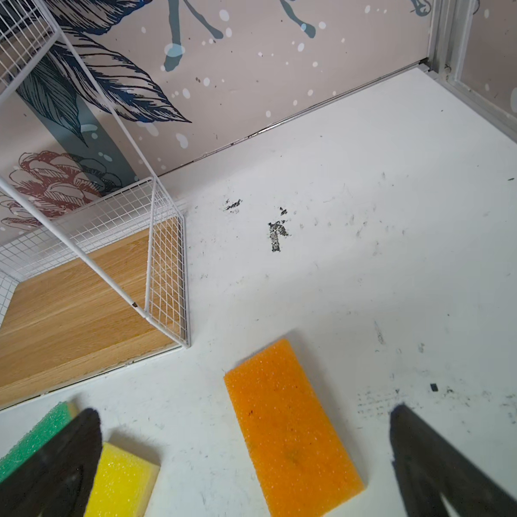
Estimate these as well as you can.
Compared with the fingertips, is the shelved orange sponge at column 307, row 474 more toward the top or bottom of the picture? Bottom.
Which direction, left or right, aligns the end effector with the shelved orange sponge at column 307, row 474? right
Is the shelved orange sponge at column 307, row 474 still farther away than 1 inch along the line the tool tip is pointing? Yes.
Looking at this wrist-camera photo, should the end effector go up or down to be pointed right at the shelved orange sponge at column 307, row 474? down
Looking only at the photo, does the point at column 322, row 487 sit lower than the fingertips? Yes.
